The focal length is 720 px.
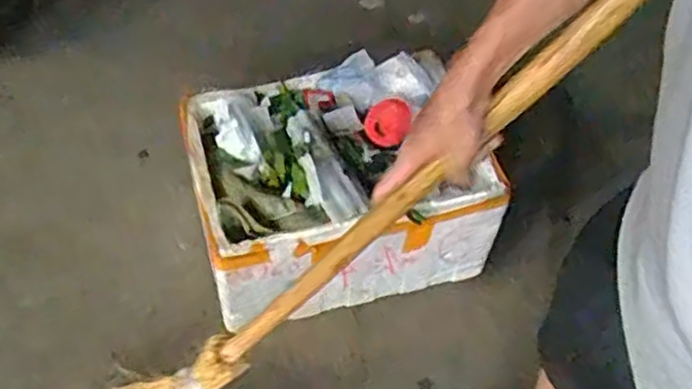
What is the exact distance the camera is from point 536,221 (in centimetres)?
159.8

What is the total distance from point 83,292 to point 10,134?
1.606 feet

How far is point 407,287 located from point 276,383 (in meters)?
0.343

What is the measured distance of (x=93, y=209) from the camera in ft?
5.497

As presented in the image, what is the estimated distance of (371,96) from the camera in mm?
1572

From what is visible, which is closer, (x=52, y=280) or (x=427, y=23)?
(x=52, y=280)

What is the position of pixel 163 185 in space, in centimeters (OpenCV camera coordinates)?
(-43.5, -2.3, 171.6)

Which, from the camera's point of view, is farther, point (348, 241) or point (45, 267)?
point (45, 267)

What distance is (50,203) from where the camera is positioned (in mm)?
1674

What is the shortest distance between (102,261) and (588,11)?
1.286m

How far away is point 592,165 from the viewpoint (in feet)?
5.195

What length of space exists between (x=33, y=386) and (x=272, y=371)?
479 mm

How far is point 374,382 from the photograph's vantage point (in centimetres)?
149.5

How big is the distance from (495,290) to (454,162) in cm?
93.6

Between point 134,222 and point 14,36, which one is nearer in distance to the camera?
point 134,222

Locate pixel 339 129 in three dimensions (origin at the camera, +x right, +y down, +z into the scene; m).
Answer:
(-0.014, -0.137, 1.527)

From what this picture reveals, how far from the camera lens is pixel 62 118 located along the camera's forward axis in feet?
6.069

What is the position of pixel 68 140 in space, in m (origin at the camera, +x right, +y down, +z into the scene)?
(-0.699, -0.136, 1.811)

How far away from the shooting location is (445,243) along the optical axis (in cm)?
148.1

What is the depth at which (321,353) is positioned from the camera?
153.1 cm

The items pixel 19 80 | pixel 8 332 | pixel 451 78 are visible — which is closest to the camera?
pixel 451 78

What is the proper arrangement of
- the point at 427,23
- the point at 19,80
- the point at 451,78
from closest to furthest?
the point at 451,78
the point at 19,80
the point at 427,23

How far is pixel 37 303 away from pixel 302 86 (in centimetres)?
73.6
